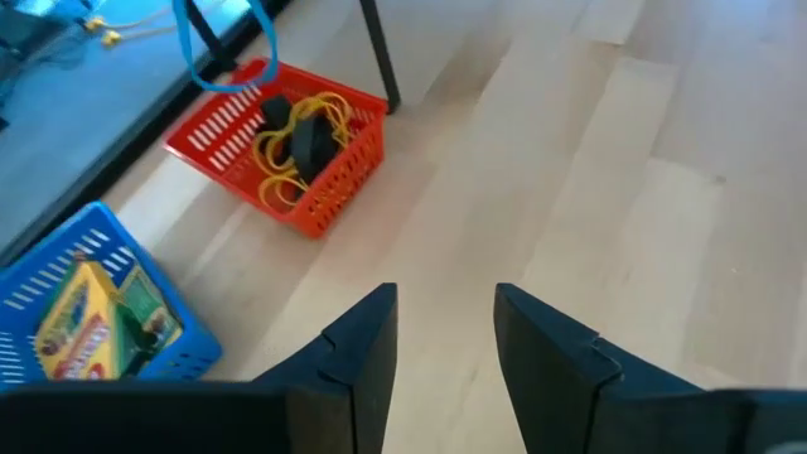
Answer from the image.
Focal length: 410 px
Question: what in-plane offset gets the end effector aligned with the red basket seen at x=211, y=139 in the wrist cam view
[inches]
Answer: left 7.0 in; up 0.4 in

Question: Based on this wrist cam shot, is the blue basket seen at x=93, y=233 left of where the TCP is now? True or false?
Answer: true

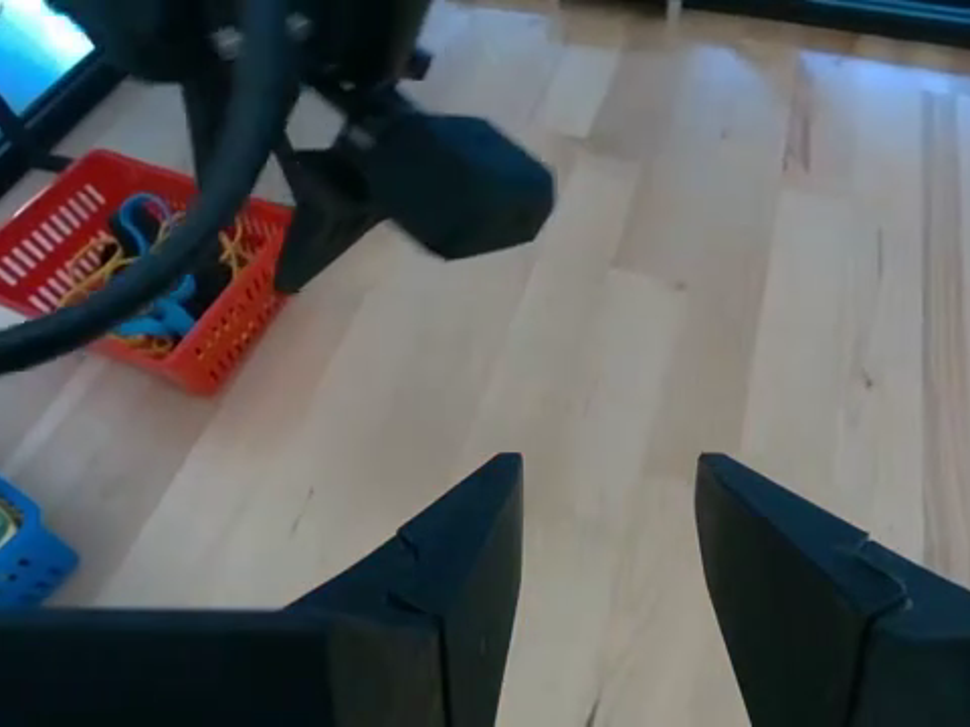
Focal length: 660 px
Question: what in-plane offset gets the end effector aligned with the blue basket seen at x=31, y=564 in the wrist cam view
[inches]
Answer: left 9.4 in; down 4.9 in

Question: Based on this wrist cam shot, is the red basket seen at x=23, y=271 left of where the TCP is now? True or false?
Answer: true

